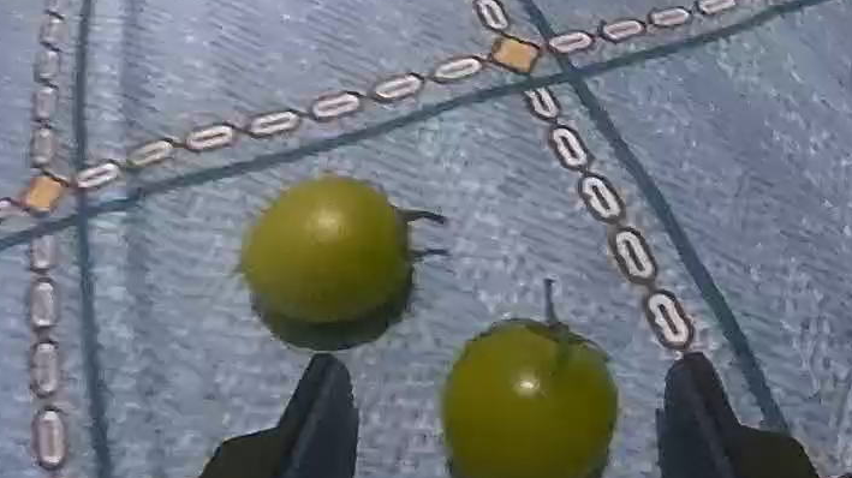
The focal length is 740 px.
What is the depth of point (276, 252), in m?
0.128
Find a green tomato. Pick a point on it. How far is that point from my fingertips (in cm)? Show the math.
Where the fingertips would meet: at (503, 381), depth: about 13.1 cm
Green tomato: at (526, 394), depth: about 10.7 cm
Ahead = object depth - fingertip depth = 10.7 - 13.1 = -2.4 cm
Right of the fingertips: about 0.4 cm
Down from the fingertips: about -0.4 cm
Straight-line distance = sqrt(ahead^2 + right^2 + down^2) = sqrt((-2.4)^2 + 0.4^2 + (-0.4)^2) = 2.5 cm
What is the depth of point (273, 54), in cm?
18.8
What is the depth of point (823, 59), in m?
0.188
